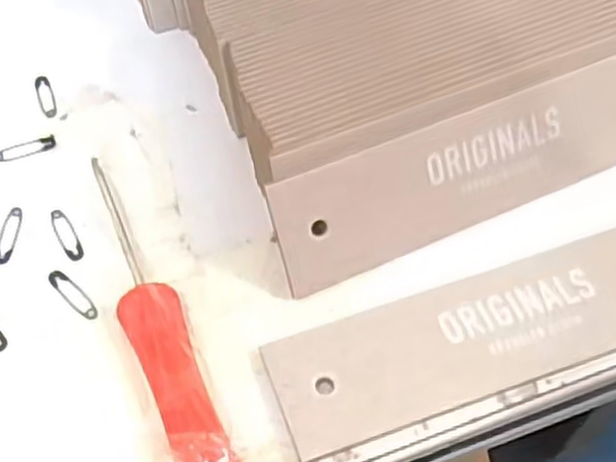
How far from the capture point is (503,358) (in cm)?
19.5

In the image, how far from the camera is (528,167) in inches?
8.80

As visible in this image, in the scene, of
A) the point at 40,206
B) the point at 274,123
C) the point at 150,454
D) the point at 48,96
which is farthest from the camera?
the point at 48,96

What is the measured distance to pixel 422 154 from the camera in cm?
21.0

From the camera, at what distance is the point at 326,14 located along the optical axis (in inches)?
9.08

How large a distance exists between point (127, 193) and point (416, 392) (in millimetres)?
100

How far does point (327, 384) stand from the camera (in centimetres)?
19.1

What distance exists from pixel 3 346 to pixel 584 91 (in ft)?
0.572

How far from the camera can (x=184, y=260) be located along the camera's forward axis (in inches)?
8.39

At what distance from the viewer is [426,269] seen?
0.212 meters

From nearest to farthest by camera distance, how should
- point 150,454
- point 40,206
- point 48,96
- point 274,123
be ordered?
point 150,454
point 274,123
point 40,206
point 48,96

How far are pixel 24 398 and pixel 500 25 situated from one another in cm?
16.8

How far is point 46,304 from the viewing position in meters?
0.204

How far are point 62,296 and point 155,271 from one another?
0.025 meters

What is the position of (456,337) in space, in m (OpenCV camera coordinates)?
(0.038, 0.027, 0.198)

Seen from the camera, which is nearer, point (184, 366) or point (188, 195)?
point (184, 366)

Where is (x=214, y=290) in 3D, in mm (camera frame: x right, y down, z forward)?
(-25, 16, 208)

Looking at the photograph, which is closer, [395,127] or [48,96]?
[395,127]

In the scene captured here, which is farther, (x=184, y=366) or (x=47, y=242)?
(x=47, y=242)

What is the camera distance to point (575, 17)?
23.1 centimetres

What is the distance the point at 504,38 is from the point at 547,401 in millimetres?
103

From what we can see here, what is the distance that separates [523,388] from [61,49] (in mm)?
182

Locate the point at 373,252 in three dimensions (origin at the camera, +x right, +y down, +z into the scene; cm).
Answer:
(1.8, 0.6, 21.1)
